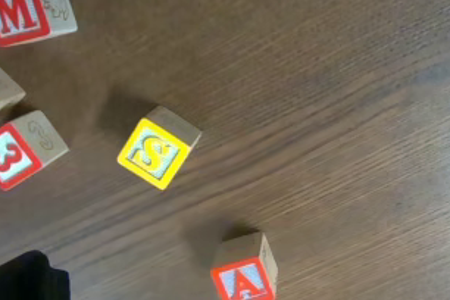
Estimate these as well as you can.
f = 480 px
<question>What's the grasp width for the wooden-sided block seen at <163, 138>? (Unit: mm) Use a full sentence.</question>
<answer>The breadth of the wooden-sided block seen at <163, 138> is about 31 mm.</answer>
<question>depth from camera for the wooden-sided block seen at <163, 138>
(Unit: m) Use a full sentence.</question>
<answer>From the lens, the wooden-sided block seen at <163, 138> is about 0.254 m away.</answer>
